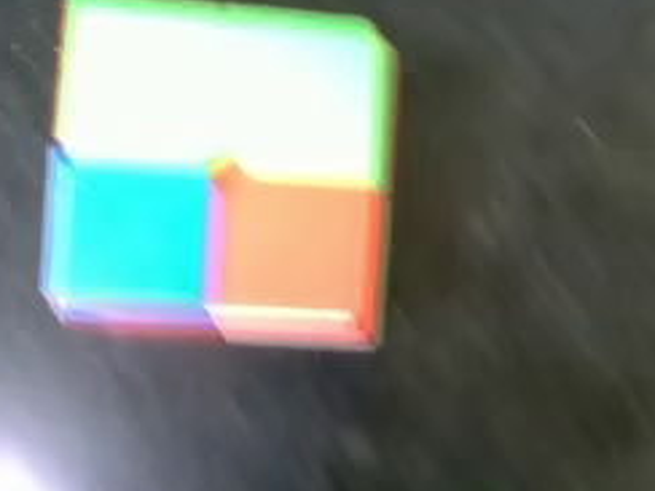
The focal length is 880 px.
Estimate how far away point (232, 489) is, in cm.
18.5
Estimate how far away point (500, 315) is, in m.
0.195
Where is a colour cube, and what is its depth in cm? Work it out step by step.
Pixel: (221, 124)
Opposite edges: (49, 156), (388, 187)
Size in the image = sqrt((388 - 49)^2 + (187 - 156)^2) = 340 px
Physical size ≈ 5.3 cm
Distance = focal length * physical size / size in the image = 880 * 5.3 / 340 = 13.7 cm
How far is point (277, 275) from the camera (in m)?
0.137
